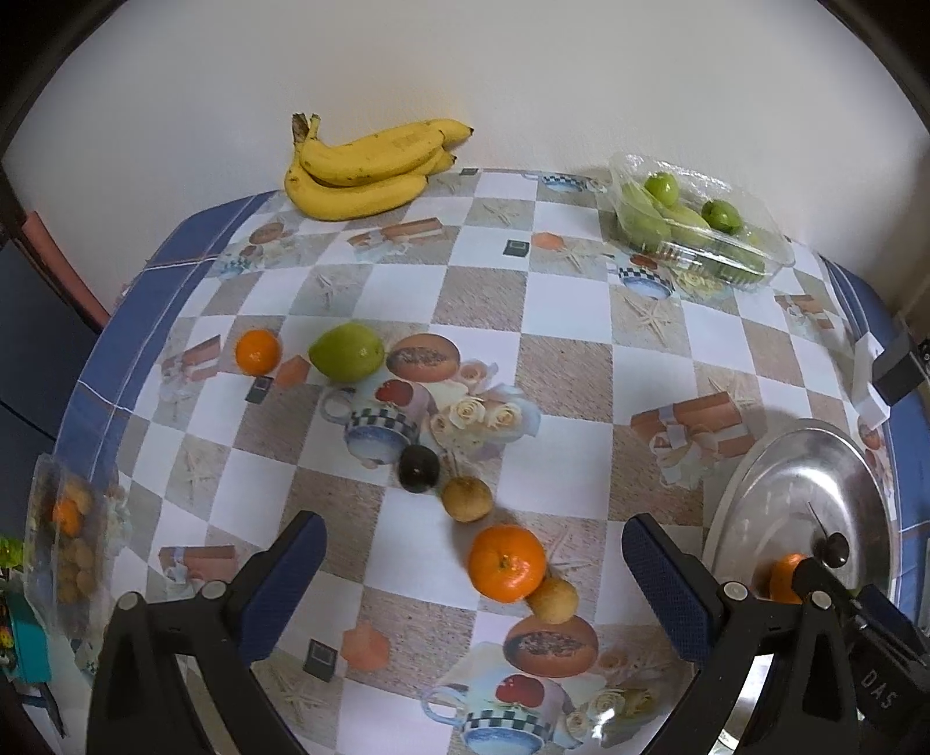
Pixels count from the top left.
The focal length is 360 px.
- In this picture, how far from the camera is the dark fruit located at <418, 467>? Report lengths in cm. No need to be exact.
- approximately 19cm
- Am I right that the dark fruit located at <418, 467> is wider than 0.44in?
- yep
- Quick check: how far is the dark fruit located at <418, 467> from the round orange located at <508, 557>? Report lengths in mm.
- approximately 70mm
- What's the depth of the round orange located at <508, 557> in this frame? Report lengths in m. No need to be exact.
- approximately 0.16m
